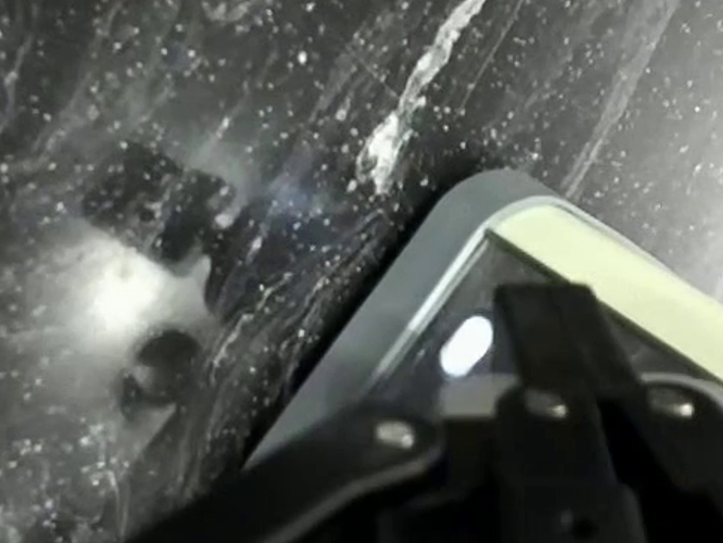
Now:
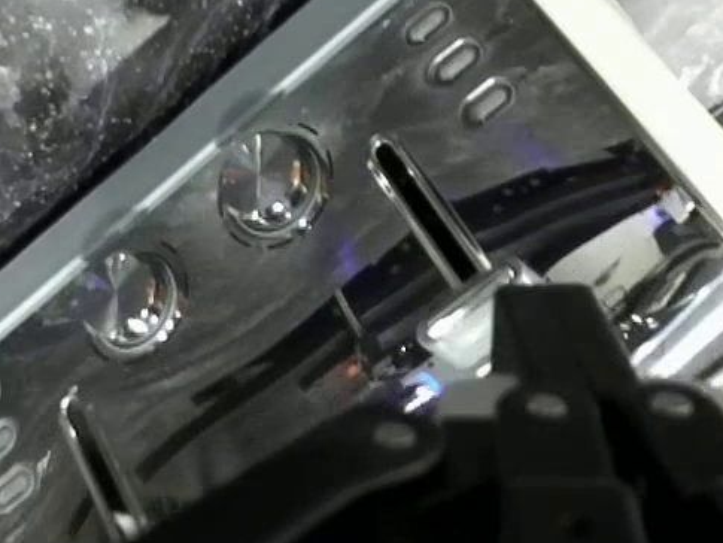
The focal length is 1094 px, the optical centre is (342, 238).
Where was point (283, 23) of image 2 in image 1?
[306, 379]
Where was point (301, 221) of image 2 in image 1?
out of view
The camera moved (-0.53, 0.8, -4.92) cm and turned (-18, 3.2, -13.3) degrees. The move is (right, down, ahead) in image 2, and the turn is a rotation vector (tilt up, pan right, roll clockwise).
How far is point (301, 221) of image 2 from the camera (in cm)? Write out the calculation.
Match in image 1: out of view, so can't triangulate
Depth by eye ≈ 33.1 cm
